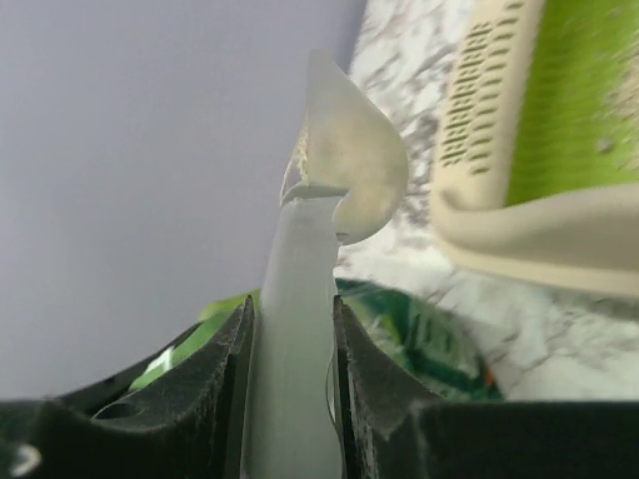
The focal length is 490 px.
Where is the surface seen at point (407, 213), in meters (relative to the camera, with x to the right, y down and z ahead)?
(0.106, -0.031, 0.595)

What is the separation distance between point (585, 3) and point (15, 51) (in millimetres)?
722

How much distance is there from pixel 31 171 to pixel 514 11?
0.670m

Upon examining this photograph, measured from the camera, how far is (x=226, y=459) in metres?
0.089

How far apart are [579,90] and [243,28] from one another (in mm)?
590

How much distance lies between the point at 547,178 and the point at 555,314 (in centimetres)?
11.3

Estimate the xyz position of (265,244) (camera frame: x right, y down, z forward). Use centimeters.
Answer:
(-9.5, 0.9, 86.6)

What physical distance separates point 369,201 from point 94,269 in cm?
69.3

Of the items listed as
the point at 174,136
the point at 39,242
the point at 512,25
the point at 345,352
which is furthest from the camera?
the point at 174,136

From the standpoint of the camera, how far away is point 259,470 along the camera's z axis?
4.07 inches

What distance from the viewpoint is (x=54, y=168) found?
0.729 meters

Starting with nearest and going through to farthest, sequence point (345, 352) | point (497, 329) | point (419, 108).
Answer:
point (345, 352)
point (497, 329)
point (419, 108)

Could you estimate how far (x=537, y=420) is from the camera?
33 mm

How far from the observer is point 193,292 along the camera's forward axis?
2.695 feet

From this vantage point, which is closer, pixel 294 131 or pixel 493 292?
pixel 493 292

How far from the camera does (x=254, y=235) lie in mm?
857

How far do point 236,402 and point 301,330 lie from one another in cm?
3.1

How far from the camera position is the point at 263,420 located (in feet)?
0.360

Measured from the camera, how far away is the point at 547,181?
407mm

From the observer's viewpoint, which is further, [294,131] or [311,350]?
[294,131]

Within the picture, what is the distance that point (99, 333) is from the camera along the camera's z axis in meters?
0.768

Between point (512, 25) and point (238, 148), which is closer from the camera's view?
point (512, 25)

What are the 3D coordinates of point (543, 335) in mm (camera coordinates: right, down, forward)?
(175, 75, 381)
